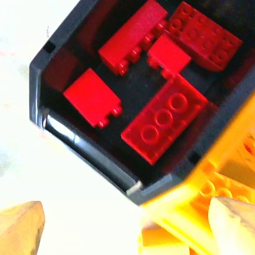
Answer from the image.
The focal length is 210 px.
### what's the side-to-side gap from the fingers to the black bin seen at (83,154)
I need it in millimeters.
left 34

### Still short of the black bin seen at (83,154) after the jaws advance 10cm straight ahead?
nope

